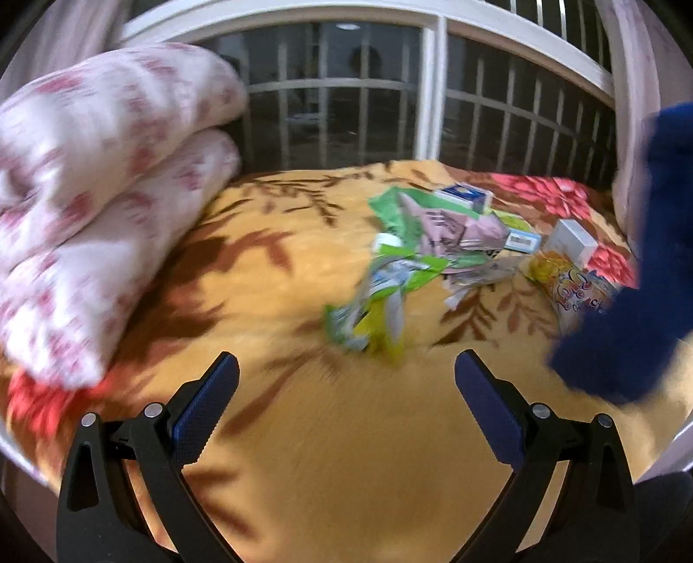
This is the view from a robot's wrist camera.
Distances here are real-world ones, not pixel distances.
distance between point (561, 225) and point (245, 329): 42.9 cm
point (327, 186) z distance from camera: 47.5 cm
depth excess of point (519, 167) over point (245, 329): 47.2 cm
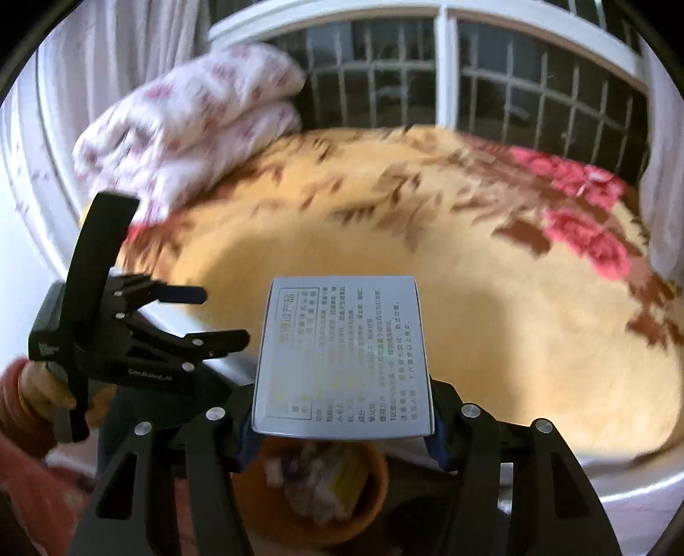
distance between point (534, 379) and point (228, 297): 28.8 cm
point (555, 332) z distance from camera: 18.3 cm
